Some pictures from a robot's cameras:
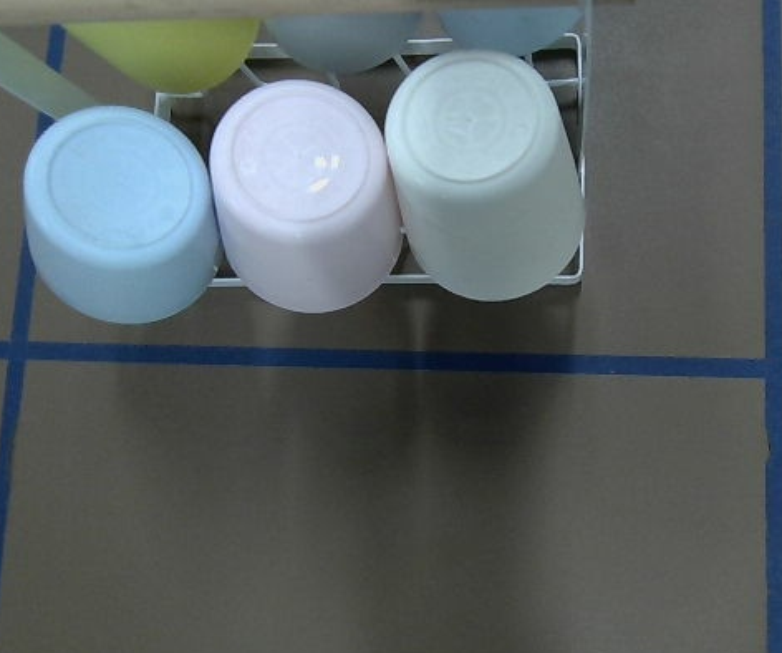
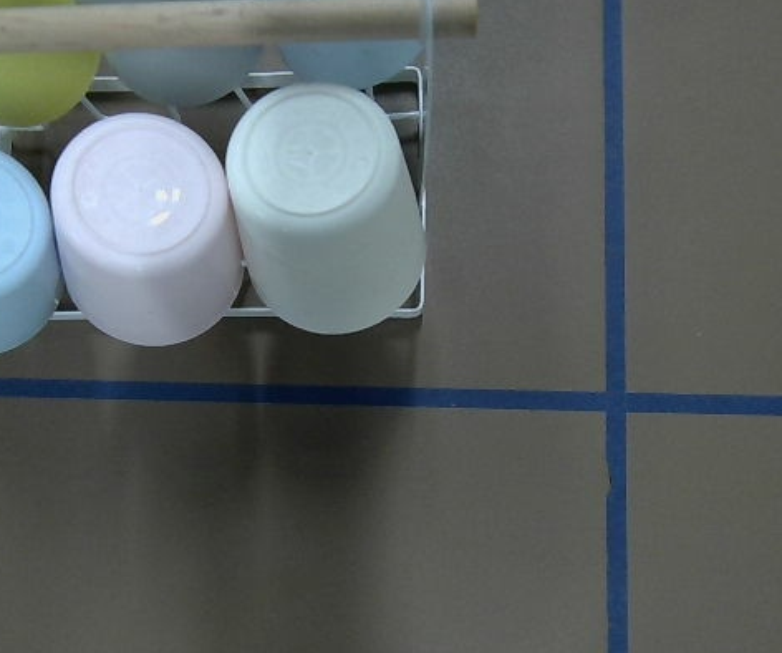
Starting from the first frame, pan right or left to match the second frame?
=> right
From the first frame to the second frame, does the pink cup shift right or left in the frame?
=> left
